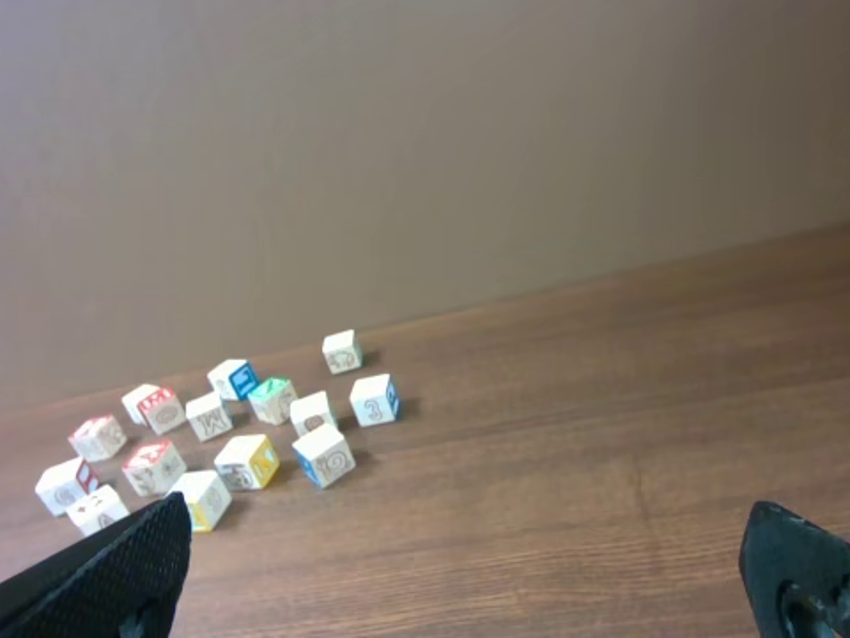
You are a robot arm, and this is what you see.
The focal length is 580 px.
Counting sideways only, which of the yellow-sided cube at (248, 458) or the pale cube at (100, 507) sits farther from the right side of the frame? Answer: The pale cube
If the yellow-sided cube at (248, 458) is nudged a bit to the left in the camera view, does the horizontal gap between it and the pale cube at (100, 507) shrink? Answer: Yes
